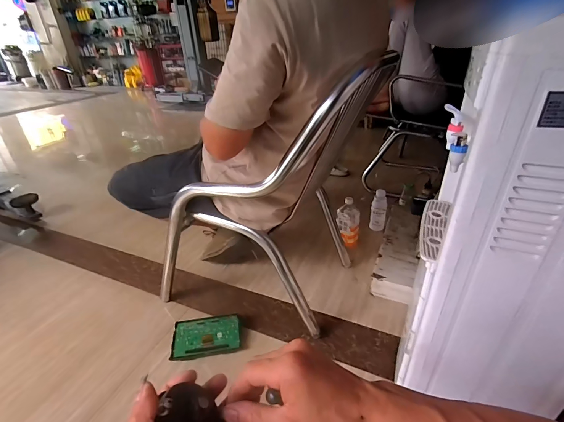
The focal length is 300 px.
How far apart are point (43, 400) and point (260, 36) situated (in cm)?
107.1

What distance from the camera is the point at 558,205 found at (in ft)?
1.231

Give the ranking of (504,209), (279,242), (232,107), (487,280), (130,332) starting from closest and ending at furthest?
(504,209) → (487,280) → (232,107) → (130,332) → (279,242)

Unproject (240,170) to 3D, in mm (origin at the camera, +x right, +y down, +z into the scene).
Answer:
(-102, -98, 741)

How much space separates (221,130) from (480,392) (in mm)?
707

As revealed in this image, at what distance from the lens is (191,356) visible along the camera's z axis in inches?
34.71

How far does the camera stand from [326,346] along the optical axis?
36.03 inches

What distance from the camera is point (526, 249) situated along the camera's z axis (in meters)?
0.419

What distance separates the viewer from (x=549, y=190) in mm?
371

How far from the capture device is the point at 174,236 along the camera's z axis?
2.873 ft

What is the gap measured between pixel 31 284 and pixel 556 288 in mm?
1659

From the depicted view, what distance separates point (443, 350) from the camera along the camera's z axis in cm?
55.7

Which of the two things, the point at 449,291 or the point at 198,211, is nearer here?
the point at 449,291

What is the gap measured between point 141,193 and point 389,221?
3.014 ft

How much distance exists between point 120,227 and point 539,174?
6.442 feet

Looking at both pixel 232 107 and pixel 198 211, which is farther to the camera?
pixel 198 211

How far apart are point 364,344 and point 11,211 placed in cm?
200.5

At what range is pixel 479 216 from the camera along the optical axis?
16.49 inches

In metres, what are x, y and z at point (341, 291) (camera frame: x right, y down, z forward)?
(0.212, 0.290, 1.085)

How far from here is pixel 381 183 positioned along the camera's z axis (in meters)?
1.856

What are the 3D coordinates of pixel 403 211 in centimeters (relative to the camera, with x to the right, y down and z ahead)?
(50.9, 0.4, 127.5)

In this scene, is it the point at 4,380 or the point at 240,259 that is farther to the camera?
the point at 240,259

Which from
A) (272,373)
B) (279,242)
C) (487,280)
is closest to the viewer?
(272,373)
